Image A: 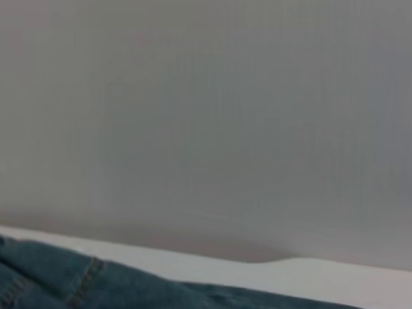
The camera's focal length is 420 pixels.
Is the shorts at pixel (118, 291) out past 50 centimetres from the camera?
No
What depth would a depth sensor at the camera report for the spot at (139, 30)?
~35.2 centimetres
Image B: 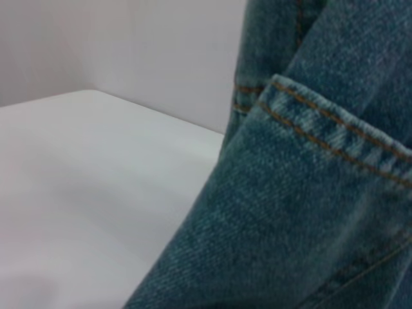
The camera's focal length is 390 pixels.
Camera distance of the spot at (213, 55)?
~47.1 centimetres
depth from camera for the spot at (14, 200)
~34.7 centimetres
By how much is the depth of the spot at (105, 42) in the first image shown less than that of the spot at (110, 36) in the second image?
22.5 centimetres
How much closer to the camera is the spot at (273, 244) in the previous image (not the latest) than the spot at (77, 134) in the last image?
10.8 centimetres
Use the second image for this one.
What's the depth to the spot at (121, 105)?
~60.9 centimetres
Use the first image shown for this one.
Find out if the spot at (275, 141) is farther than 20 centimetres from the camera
Yes
